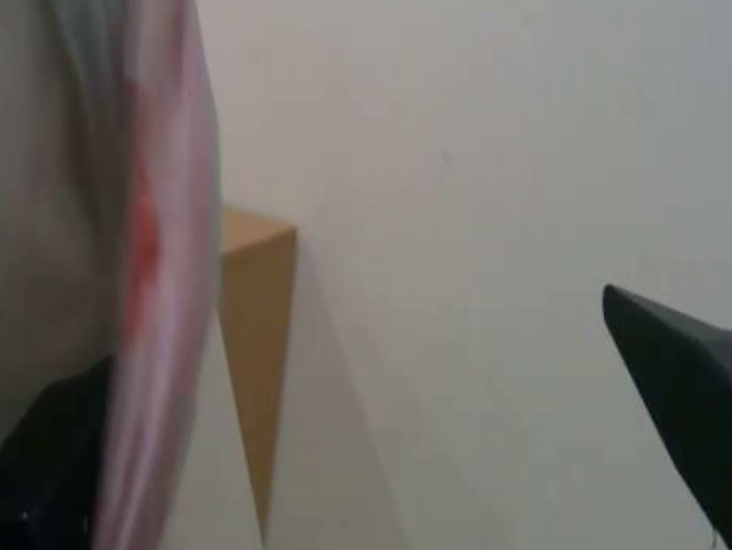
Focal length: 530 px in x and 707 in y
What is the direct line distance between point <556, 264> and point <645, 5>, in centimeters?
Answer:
22.6
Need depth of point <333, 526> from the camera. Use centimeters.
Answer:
72.9
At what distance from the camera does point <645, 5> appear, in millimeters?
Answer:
564
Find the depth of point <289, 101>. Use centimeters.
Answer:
66.9
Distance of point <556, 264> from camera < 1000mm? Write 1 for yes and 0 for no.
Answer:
1
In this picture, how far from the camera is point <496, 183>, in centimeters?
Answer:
62.3
